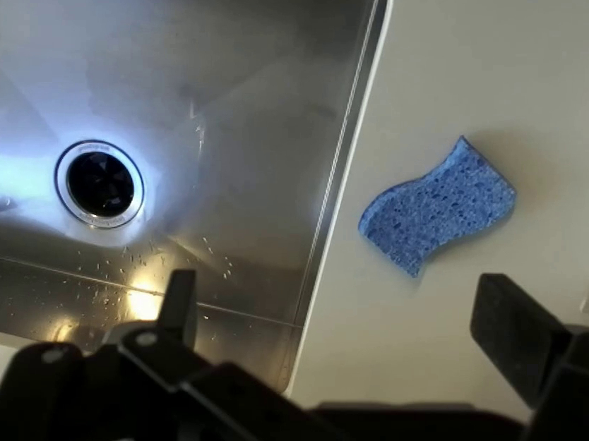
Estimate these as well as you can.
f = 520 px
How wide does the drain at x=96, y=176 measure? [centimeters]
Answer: 11.6 cm
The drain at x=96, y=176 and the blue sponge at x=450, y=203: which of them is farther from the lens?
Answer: the drain
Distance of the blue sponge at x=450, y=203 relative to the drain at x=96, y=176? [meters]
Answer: 0.431 m
